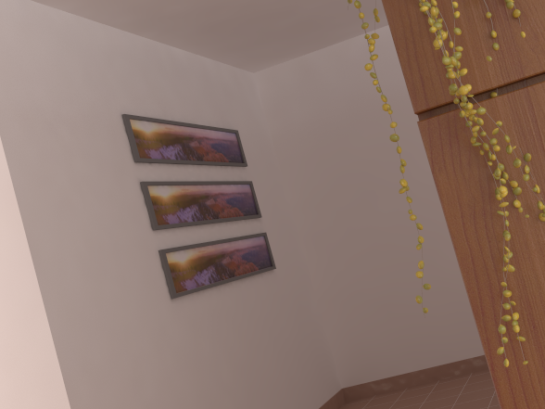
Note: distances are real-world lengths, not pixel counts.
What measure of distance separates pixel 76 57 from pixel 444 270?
2948mm

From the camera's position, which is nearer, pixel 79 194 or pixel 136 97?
pixel 79 194

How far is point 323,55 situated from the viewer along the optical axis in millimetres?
5926

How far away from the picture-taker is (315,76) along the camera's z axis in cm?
595

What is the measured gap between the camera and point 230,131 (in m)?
5.36

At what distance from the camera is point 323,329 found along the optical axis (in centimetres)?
595

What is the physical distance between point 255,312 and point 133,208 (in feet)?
4.14

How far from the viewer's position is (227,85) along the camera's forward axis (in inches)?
220

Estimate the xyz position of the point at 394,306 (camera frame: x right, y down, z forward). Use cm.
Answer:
(86, 72, 579)

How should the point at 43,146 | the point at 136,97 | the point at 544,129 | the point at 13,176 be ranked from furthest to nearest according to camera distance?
the point at 136,97, the point at 43,146, the point at 13,176, the point at 544,129

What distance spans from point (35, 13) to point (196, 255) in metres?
1.47

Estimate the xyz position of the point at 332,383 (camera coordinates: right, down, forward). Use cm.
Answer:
(42, 126, 580)

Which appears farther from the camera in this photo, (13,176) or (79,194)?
(79,194)

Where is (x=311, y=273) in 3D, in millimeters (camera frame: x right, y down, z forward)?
(289, 500, 6003)

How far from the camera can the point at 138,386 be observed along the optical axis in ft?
12.0

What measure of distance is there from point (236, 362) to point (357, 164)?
1.91 m

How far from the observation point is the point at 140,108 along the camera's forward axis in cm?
437

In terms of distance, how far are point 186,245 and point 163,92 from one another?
0.90m

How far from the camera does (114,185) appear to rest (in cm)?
393

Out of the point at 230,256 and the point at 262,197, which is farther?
the point at 262,197

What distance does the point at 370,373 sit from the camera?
5.87 m

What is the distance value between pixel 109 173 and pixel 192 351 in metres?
0.97

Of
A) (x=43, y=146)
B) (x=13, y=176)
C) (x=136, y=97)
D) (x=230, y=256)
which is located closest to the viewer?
(x=13, y=176)
